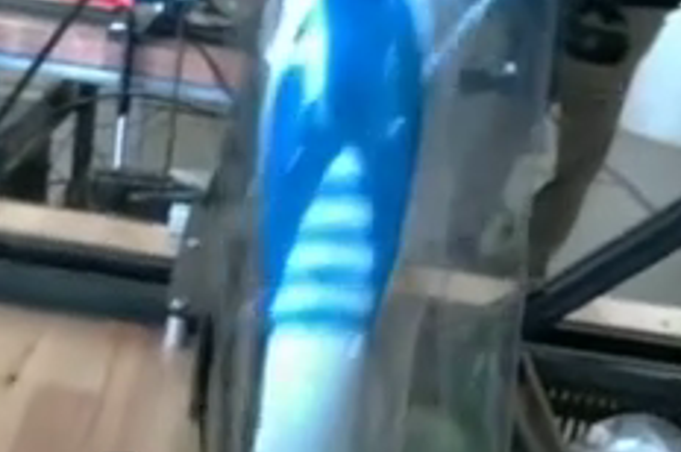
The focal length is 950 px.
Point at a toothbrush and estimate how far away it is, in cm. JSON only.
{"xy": [341, 113], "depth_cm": 8.7}
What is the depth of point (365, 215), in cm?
8.9
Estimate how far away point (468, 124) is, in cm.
9.1
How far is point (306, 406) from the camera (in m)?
0.099
